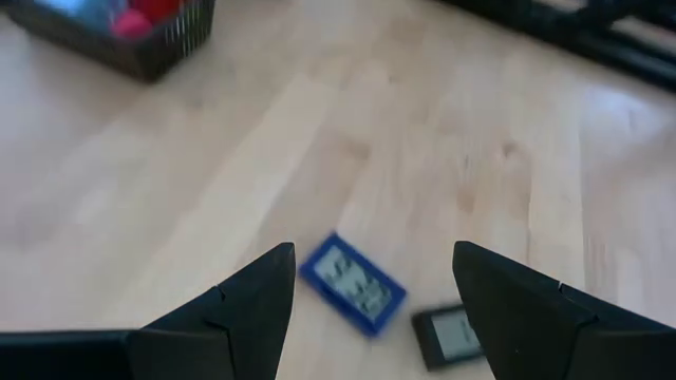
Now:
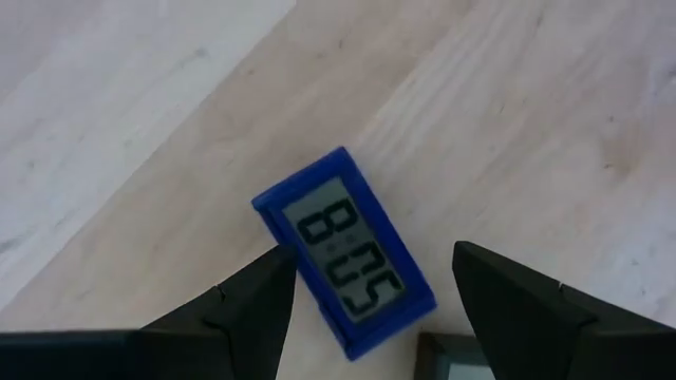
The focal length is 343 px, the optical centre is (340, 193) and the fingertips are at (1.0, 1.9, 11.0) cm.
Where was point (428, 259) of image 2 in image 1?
[400, 272]
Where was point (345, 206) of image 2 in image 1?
[343, 258]
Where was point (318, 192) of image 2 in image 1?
[328, 255]
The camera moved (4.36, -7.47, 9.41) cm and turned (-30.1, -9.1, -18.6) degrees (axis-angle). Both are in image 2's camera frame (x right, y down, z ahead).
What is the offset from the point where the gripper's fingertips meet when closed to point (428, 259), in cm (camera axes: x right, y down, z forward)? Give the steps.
Same point in image 1: (400, 272)
Lens distortion: small
With the camera's turn undone = (400, 272) rotated by (30.1, 9.1, 18.6) degrees = (459, 115)
Disparity in y = 115 - 259 = -144 px
Pixels from centre = 115 - 193 = -78 px
Depth = (focal length * move down - pixels from centre * move ahead) / disparity = (343 * (-7.47) - (-78) * 9.41) / (-144) = (-2562.21 - (-733.98)) / (-144) = -1828.23 / (-144) = 12.7 cm
Right of the camera = (x - centre x) * depth / focal length = (428 - 340) * 12.7 / 343 = 3.3 cm
Down from the camera = (y - centre y) * depth / focal length = (259 - 193) * 12.7 / 343 = 2.4 cm
Offset = (right, down, depth) - fingertips = (3.3, 2.4, 12.7) - (1.0, 1.9, 11.0) = (2.3, 0.5, 1.7) cm
Is that point where the fingertips would close? maybe
